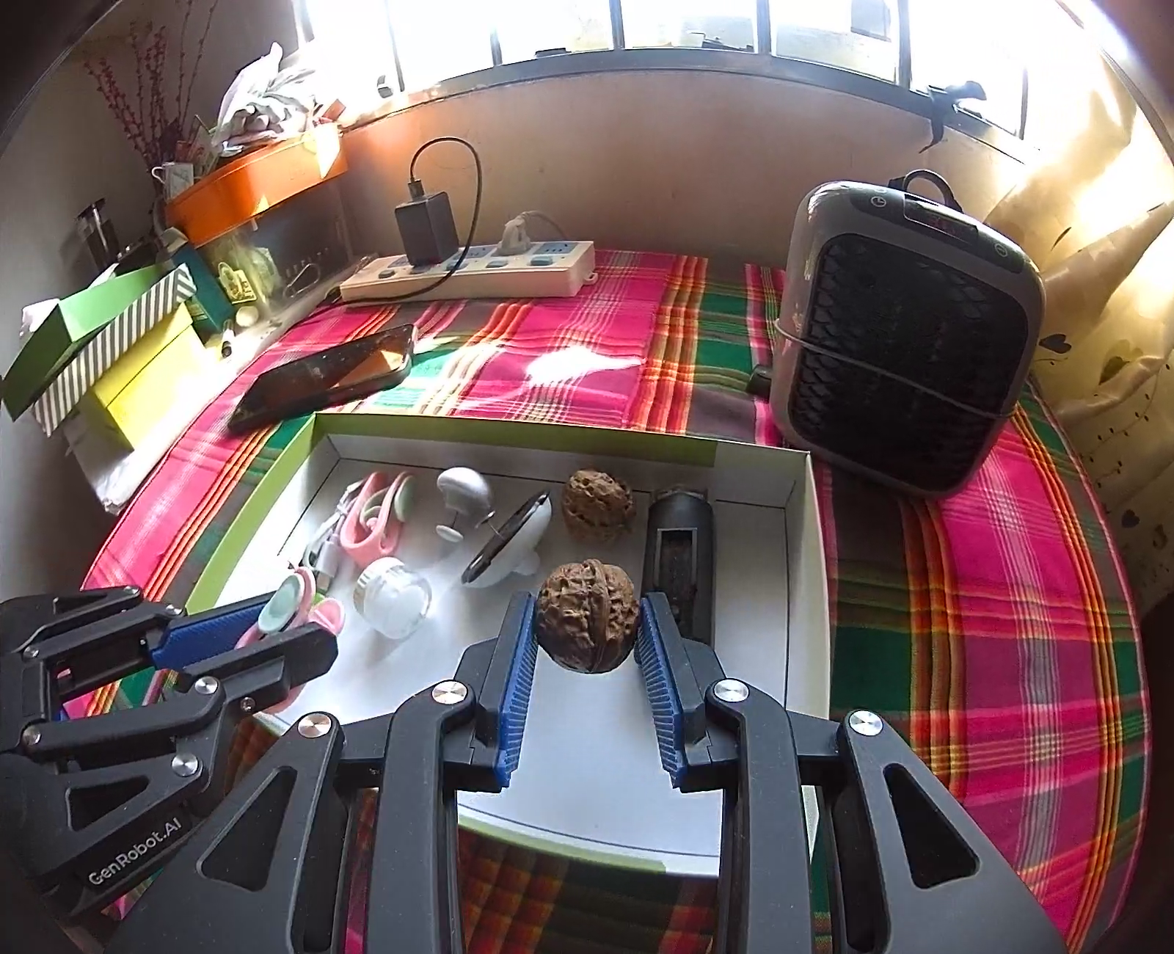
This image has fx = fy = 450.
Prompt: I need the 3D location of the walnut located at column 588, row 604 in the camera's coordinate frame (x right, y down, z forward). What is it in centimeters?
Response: [0.1, 2.7, 10.8]

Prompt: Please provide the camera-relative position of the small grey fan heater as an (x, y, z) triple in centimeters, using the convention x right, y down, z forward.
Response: [12.3, -6.7, 12.7]

